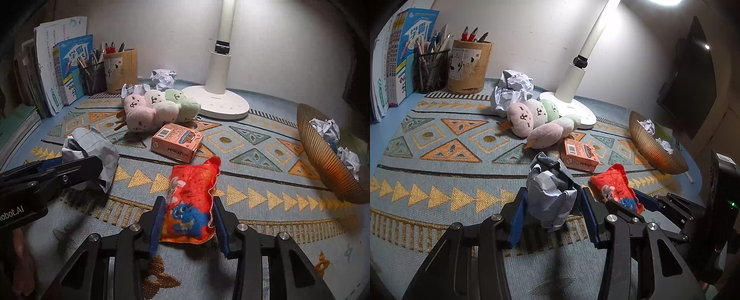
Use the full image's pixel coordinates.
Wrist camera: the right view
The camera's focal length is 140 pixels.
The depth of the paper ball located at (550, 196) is 9 centimeters.
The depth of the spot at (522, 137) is 22 centimeters.
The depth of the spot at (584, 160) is 20 centimeters.
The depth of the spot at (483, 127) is 20 centimeters.
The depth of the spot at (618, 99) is 49 centimeters.
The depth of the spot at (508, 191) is 14 centimeters.
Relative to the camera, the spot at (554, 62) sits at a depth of 34 centimeters.
